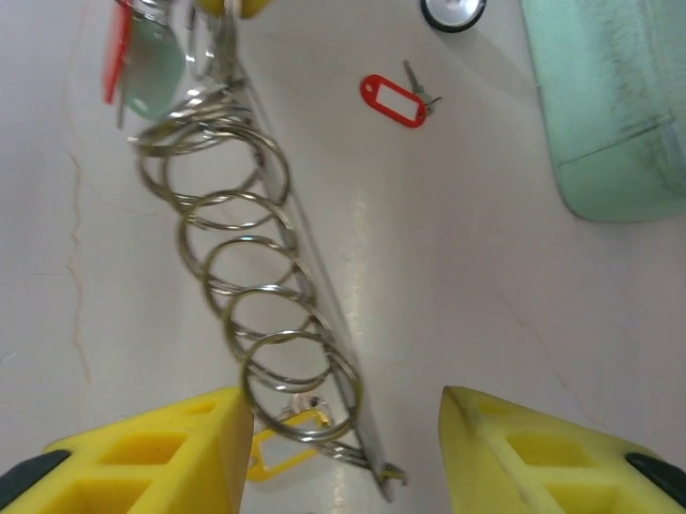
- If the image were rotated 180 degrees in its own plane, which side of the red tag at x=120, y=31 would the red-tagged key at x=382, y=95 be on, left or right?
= left
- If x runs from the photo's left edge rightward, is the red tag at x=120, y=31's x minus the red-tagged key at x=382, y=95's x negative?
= yes
